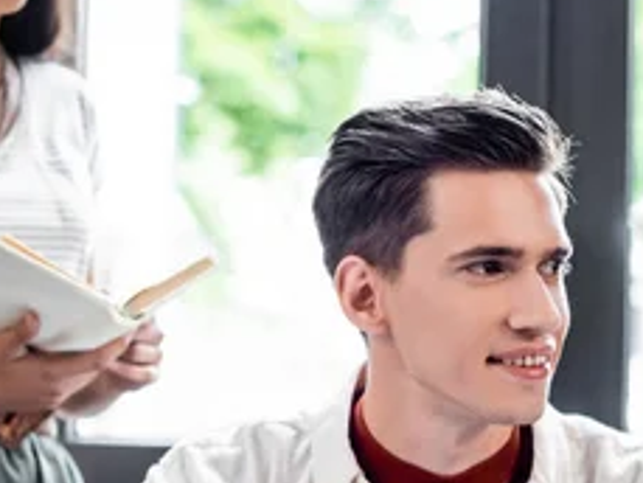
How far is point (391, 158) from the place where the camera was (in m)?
1.96

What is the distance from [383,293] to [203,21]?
1251mm

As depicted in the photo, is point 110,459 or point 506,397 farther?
point 110,459

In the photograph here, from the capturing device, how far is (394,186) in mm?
1956

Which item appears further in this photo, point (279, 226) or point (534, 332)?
point (279, 226)

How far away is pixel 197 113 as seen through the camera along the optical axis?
3.12 meters

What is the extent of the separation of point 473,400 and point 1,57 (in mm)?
875

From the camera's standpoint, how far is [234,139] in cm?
312

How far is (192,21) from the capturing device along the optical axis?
3136mm

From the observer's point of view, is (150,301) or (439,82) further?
(439,82)

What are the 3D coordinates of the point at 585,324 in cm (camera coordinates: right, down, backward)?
(37, 12, -300)

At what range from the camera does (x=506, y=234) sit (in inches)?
74.4

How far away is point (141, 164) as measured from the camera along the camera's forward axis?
123 inches

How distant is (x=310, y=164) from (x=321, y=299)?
0.65ft

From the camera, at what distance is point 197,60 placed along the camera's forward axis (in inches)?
123

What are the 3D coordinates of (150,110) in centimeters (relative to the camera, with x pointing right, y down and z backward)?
(-25, -19, -314)

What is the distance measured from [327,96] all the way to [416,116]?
1.18m

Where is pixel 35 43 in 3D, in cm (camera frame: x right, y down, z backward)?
(-34, -23, -251)

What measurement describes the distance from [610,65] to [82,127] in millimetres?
864

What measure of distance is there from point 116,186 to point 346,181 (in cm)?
118

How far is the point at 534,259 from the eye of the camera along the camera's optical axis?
190cm
